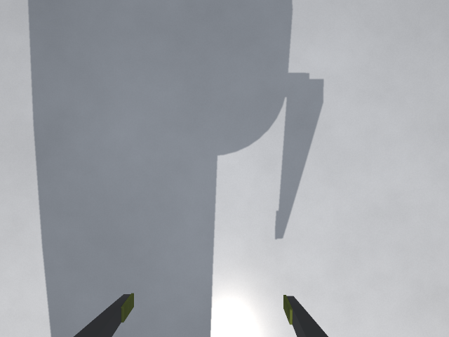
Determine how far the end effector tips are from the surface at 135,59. about 16.0 cm
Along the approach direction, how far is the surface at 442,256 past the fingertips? about 3.4 cm
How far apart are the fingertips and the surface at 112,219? about 8.6 cm
